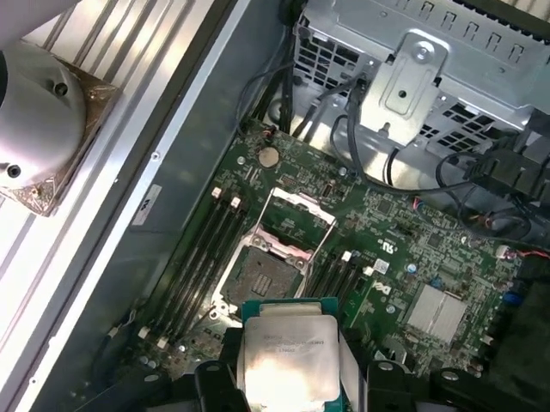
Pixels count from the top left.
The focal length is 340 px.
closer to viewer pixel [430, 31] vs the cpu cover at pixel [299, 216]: pixel [430, 31]
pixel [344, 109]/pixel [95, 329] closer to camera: pixel [95, 329]
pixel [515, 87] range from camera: 26 cm
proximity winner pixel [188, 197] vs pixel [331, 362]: pixel [331, 362]
